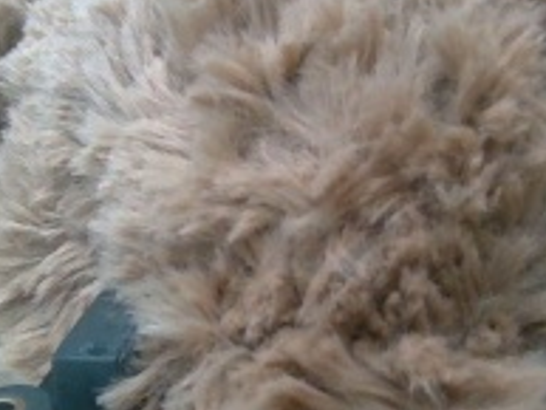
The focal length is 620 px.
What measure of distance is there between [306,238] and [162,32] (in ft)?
0.110

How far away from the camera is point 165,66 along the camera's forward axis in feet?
0.267

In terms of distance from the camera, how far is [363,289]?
69 mm

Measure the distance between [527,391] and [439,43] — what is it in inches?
1.66

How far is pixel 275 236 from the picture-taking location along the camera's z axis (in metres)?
0.072

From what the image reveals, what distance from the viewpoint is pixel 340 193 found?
0.070m

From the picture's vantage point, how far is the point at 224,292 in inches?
2.85

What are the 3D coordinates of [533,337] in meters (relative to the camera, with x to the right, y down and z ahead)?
(0.032, 0.016, 0.072)

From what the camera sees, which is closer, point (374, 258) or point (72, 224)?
point (374, 258)

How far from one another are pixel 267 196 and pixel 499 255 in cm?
2.8

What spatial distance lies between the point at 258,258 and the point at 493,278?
2.8 cm

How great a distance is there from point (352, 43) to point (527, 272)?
0.035 m

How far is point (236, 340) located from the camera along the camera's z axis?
0.230 feet

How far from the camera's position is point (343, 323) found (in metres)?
0.069

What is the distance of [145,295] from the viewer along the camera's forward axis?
0.076 meters

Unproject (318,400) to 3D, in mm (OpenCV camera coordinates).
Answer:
(5, 22, 67)

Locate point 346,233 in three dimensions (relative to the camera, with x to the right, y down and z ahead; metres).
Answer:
(0.009, 0.003, 0.070)

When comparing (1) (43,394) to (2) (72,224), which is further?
(2) (72,224)

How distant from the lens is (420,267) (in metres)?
0.068
